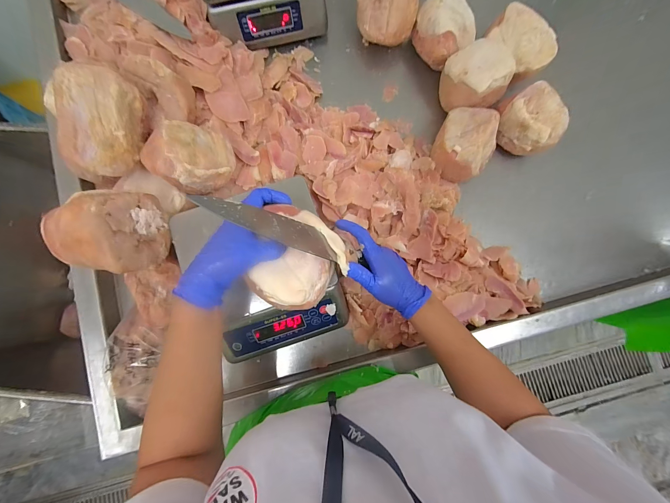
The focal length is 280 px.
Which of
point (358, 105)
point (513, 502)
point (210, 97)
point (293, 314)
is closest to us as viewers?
point (513, 502)

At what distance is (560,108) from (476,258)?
0.33 m

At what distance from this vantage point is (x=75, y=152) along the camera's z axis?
40.7cm

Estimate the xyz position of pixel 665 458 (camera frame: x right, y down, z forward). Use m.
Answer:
(1.576, 0.987, 1.359)

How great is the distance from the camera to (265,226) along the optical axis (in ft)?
0.95

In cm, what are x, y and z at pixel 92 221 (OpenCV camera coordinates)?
(-31.0, -3.8, 36.3)

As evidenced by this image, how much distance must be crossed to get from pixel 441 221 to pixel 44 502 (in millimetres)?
1946

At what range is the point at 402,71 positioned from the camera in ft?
2.03

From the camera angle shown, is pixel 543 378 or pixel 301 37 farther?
pixel 543 378

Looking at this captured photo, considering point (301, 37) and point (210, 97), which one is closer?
point (210, 97)

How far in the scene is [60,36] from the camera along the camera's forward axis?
0.55 m

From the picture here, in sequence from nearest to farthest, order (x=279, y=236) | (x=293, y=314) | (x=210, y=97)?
(x=279, y=236) < (x=293, y=314) < (x=210, y=97)

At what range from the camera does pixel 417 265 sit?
532 mm

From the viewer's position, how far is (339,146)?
54.4 cm

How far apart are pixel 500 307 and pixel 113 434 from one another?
685mm

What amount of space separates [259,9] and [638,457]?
82.94 inches

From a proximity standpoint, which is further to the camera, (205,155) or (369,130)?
(369,130)

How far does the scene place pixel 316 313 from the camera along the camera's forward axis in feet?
1.57

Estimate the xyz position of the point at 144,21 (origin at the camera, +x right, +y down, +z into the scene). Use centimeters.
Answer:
(-34.5, -41.5, 51.2)

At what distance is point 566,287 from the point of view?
581 mm

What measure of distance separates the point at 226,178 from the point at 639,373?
2033mm

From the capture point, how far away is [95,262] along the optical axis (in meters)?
0.38

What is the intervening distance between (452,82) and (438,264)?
35.4cm
